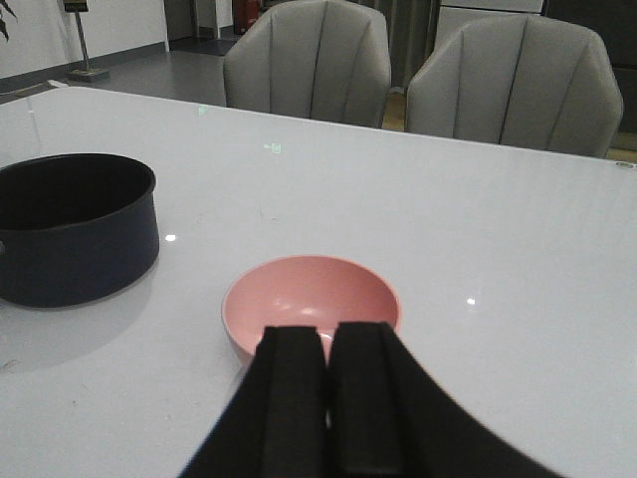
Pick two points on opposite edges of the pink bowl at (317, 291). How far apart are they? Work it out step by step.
Real size ≈ 13.2 cm
Opposite edges: (222, 313), (397, 300)
Size in the image = sqrt((397 - 222)^2 + (313 - 300)^2) = 175 px
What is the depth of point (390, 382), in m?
0.088
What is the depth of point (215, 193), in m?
0.650
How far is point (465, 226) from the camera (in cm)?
59.7
